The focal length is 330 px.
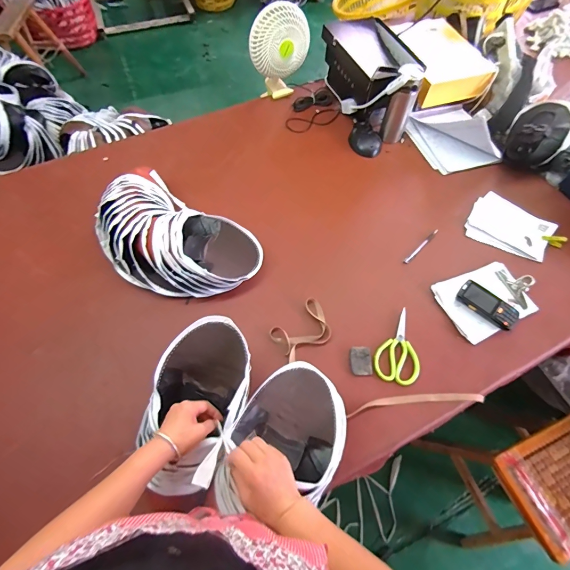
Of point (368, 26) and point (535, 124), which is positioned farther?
point (368, 26)

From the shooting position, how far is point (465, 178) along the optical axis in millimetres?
1082

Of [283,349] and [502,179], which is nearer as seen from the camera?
[283,349]

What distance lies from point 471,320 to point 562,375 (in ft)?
3.06

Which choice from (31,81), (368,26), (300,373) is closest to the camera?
(300,373)

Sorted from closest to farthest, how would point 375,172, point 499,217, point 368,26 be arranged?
point 499,217 < point 375,172 < point 368,26

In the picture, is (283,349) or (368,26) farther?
(368,26)

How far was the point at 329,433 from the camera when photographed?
24.90 inches

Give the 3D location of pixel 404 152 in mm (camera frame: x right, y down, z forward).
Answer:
(416, -465, 1147)

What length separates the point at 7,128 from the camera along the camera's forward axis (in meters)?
1.30

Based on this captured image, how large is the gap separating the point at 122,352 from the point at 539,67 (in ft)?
5.43

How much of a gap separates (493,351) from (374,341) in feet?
0.92

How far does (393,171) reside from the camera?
3.656 feet

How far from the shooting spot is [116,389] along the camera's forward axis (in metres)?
0.75

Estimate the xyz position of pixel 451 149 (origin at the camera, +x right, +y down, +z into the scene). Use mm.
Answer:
(588, -478, 1158)

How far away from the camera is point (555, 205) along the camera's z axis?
1025 millimetres

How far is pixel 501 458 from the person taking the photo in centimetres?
88.0

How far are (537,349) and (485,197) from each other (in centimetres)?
50.2

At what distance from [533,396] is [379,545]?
0.91 meters

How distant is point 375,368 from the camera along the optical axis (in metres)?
0.78

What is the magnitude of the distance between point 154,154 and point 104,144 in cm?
24.4

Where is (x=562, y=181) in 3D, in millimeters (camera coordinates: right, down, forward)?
(881, -327, 1040)

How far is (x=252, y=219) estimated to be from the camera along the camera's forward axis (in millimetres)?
1016
